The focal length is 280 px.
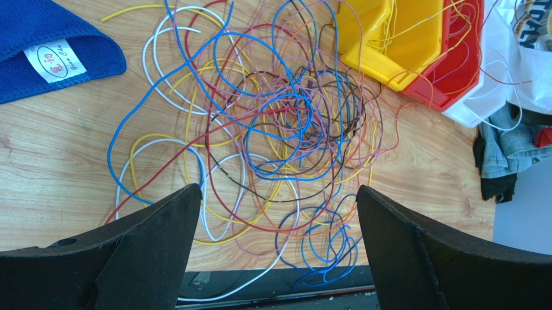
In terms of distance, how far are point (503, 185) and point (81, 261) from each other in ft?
2.701

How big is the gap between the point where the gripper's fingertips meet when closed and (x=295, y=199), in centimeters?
14.2

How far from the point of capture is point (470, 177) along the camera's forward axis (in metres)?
0.596

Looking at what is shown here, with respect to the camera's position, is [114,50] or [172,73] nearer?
[114,50]

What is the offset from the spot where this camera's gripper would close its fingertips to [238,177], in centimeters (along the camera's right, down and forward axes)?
(-4.0, 0.1, 13.0)

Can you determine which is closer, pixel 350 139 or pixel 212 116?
pixel 212 116

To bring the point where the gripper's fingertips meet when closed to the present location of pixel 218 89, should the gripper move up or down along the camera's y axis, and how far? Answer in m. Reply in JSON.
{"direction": "up", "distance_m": 0.082}

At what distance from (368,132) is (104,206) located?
32.2 cm

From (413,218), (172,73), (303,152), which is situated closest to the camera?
(413,218)

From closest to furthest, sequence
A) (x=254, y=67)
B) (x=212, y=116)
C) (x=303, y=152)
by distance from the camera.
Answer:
(x=212, y=116) → (x=254, y=67) → (x=303, y=152)

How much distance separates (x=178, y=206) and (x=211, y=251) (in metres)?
0.163

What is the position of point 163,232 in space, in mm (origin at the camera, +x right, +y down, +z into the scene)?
(-43, 28, 102)

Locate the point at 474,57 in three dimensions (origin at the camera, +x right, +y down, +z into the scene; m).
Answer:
(0.294, -0.152, 0.420)

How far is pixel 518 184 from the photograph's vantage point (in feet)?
2.289

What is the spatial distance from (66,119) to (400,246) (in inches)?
8.98

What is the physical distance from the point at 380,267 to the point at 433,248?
0.045m

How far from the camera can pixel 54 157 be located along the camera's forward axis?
196 millimetres

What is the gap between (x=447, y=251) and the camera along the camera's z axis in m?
0.070

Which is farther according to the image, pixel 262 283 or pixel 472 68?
pixel 472 68

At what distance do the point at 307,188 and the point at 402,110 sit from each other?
8.81 inches

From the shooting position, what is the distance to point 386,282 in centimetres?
10.9

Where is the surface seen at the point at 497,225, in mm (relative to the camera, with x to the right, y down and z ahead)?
(549, 172, 701)

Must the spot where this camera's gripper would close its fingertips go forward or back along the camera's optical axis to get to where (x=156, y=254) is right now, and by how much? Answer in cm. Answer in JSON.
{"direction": "back", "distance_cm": 5.3}

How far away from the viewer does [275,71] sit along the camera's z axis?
0.302m

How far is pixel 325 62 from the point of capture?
343 mm

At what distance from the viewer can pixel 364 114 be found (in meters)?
0.383

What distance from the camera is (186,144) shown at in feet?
0.756
